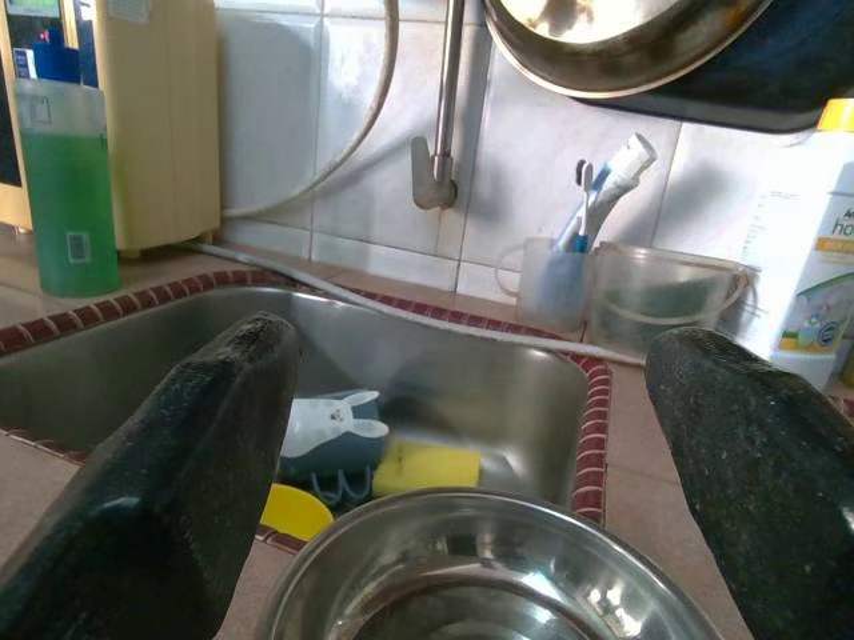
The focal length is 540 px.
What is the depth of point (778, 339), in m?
0.427
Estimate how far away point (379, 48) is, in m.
0.578
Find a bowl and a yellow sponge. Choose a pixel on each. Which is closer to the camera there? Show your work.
Bowl: pixel (449, 563), depth ≈ 21.3 cm
Yellow sponge: pixel (414, 466), depth ≈ 51.4 cm
Compare the depths: 21.3 < 51.4
Answer: bowl
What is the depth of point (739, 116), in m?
0.468
